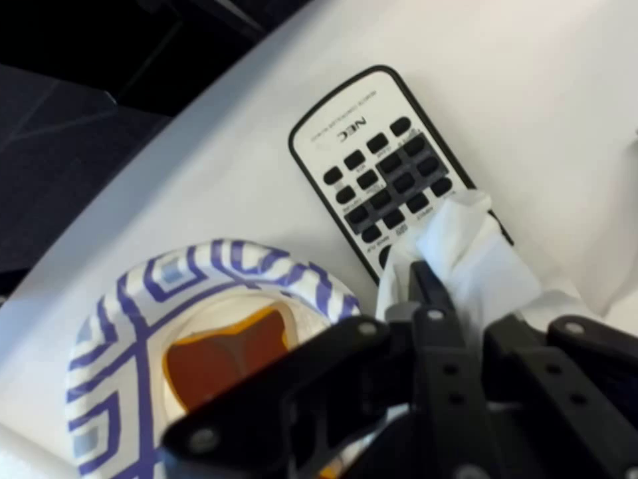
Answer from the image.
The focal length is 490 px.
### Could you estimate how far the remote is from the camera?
approx. 18.6 cm

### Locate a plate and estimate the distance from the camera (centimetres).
(109, 372), 21.0 cm

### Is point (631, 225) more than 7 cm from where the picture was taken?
yes

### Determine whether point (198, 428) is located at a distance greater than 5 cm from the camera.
yes

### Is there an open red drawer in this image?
no

